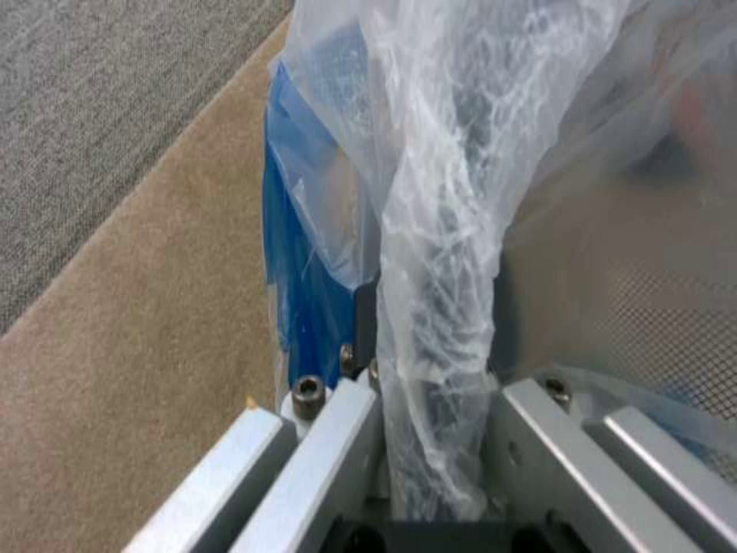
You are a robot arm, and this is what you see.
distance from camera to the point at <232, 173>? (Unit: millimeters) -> 448mm
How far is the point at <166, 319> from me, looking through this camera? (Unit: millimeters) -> 386mm
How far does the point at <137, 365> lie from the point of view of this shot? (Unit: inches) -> 14.5in
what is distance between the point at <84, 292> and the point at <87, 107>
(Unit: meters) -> 0.198m
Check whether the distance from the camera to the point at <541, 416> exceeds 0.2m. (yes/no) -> no
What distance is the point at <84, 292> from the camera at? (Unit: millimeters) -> 389mm
